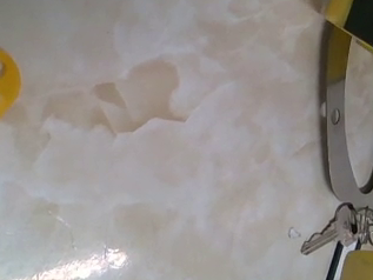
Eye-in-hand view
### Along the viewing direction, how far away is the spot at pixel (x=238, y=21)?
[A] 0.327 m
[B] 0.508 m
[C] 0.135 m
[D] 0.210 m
[D] 0.210 m

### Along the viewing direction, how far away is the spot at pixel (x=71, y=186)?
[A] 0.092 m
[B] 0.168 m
[B] 0.168 m

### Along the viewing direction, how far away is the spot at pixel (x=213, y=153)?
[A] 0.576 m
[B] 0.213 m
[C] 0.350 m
[B] 0.213 m

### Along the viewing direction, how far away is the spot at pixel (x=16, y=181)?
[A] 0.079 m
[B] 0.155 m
[B] 0.155 m

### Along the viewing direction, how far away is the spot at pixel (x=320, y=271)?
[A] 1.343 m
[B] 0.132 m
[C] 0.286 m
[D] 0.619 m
[C] 0.286 m

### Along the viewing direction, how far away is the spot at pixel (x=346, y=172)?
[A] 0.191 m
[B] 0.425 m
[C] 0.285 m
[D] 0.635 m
[C] 0.285 m

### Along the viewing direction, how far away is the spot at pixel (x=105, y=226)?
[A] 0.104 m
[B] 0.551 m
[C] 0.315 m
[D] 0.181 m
[D] 0.181 m

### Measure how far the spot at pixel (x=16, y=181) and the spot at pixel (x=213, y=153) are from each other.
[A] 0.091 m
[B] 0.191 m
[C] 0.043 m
[A] 0.091 m

